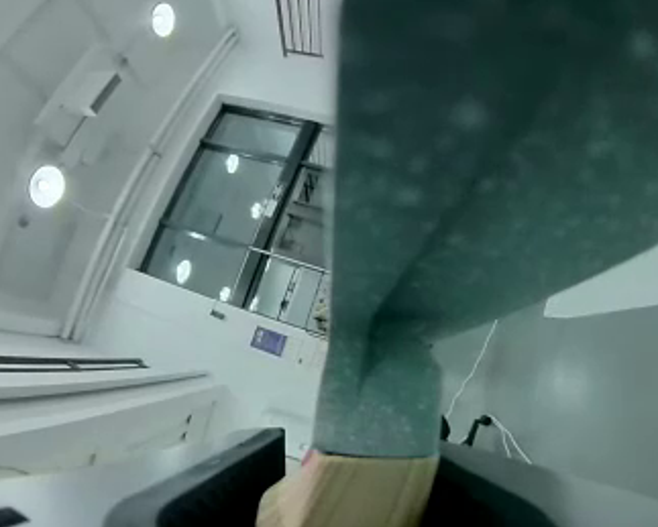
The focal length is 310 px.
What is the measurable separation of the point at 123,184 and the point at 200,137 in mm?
1508

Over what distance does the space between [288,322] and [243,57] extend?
476.6 cm

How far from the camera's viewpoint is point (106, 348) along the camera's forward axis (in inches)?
152.82

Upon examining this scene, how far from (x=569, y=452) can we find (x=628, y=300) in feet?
3.855

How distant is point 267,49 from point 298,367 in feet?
17.654

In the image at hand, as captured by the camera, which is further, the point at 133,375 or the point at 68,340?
the point at 68,340

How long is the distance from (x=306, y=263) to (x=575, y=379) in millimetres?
3729

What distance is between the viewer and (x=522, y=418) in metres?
1.389

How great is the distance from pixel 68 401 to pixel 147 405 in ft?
2.283

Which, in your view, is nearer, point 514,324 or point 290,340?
point 514,324

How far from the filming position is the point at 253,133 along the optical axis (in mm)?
5132

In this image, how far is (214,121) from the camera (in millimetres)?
5091

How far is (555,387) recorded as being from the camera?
4.151 feet

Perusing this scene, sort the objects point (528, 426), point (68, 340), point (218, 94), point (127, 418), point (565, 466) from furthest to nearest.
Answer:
point (218, 94)
point (68, 340)
point (127, 418)
point (528, 426)
point (565, 466)

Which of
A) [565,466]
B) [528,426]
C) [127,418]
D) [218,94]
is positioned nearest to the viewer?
[565,466]

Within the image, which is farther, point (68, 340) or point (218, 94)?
point (218, 94)

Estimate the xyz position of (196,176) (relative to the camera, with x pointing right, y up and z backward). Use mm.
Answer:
(-2231, 1493, -4934)

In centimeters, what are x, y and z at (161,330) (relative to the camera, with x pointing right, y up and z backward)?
(-236.1, -92.1, -399.1)

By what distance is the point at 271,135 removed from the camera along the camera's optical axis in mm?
5119

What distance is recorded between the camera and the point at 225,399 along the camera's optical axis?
149.66 inches

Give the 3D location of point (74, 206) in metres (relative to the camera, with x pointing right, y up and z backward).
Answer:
(-3.755, 0.891, -3.824)

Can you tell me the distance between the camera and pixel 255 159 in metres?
5.011

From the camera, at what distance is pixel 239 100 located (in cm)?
492.0
